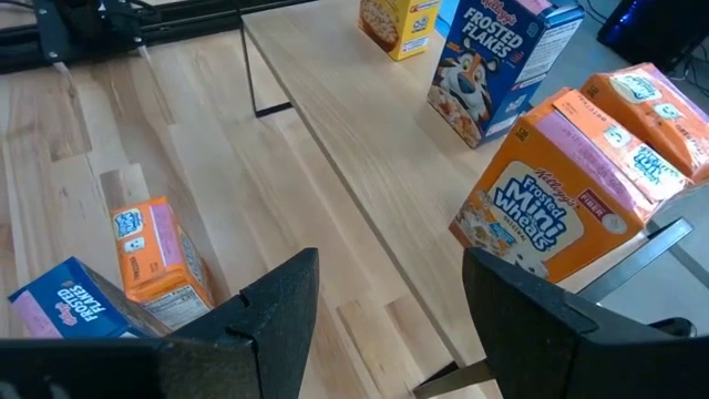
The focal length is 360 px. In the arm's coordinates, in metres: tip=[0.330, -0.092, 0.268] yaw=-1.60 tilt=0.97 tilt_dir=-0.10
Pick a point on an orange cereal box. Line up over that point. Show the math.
Orange cereal box: pixel (634, 93)
Spot straight below the gripper: (342, 387)
Offset right in the image ≈ 0.131 m
Offset up in the image ≈ 0.104 m
Image right, in the arm's axes = (cos(yaw), sin(yaw)) = (cos(-1.60), sin(-1.60)) = (-0.029, -1.000)
Image up, in the arm's axes = (-sin(yaw), cos(yaw)) = (1.000, -0.029)
Move = offset right · image right + offset up · image up = 0.131 · (-0.029, -1.000) + 0.104 · (1.000, -0.029) = (0.100, -0.134) m
Target = tip + move = (0.330, -0.092) + (0.100, -0.134) = (0.430, -0.226) m
Distance to move = √(0.100² + (-0.134)²) = 0.167 m
Lined up before moving (within 0.02 m)? 0.167 ≥ 0.02, so no
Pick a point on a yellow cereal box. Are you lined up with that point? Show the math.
Yellow cereal box: pixel (397, 21)
Spot straight below the gripper: (342, 387)
Offset right in the image ≈ 0.030 m
Offset up in the image ≈ 0.289 m
Image right, in the arm's axes = (cos(yaw), sin(yaw)) = (cos(-1.60), sin(-1.60)) = (-0.029, -1.000)
Image up, in the arm's axes = (-sin(yaw), cos(yaw)) = (1.000, -0.029)
Move = offset right · image right + offset up · image up = 0.030 · (-0.029, -1.000) + 0.289 · (1.000, -0.029) = (0.288, -0.038) m
Target = tip + move = (0.330, -0.092) + (0.288, -0.038) = (0.618, -0.130) m
Distance to move = √(0.288² + (-0.038)²) = 0.290 m
Lined up (within 0.02 m)? 0.290 ≥ 0.02, so no
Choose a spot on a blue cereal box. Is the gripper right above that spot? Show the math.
Blue cereal box: pixel (511, 34)
Spot straight below the gripper: (342, 387)
Offset right in the image ≈ 0.092 m
Offset up in the image ≈ 0.182 m
Image right, in the arm's axes = (cos(yaw), sin(yaw)) = (cos(-1.60), sin(-1.60)) = (-0.029, -1.000)
Image up, in the arm's axes = (-sin(yaw), cos(yaw)) = (1.000, -0.029)
Move = offset right · image right + offset up · image up = 0.092 · (-0.029, -1.000) + 0.182 · (1.000, -0.029) = (0.179, -0.097) m
Target = tip + move = (0.330, -0.092) + (0.179, -0.097) = (0.509, -0.189) m
Distance to move = √(0.179² + (-0.097)²) = 0.204 m
Lined up (within 0.02 m)? 0.204 ≥ 0.02, so no
